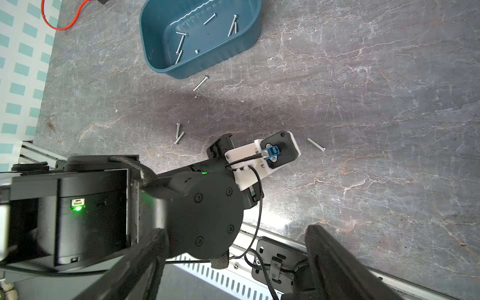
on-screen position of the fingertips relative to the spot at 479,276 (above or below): above
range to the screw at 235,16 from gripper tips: 39.2 cm
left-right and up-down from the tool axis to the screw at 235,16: 0.5 cm to the left, then 15.6 cm up
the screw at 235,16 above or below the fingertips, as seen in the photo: above
